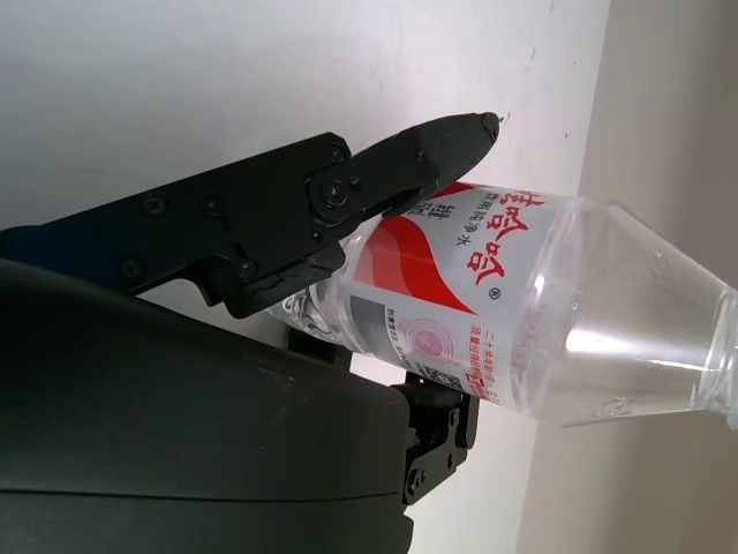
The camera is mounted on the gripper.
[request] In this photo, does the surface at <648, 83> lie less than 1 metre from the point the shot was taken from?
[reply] Yep
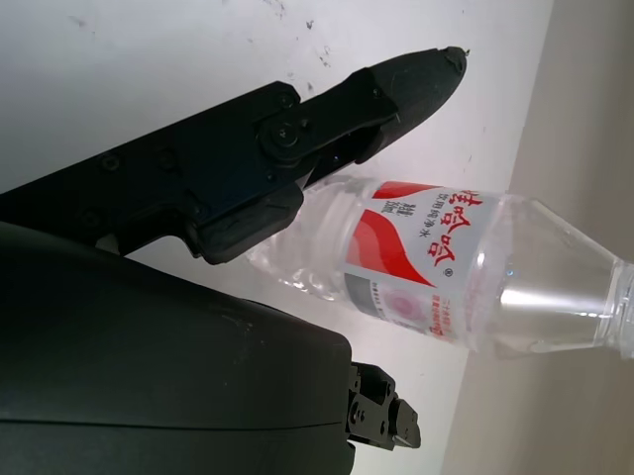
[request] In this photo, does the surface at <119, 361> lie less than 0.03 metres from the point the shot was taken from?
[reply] Nope
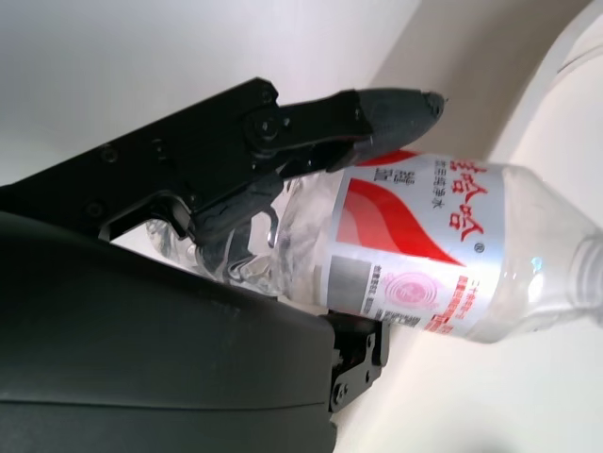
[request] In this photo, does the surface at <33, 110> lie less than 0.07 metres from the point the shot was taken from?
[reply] Nope
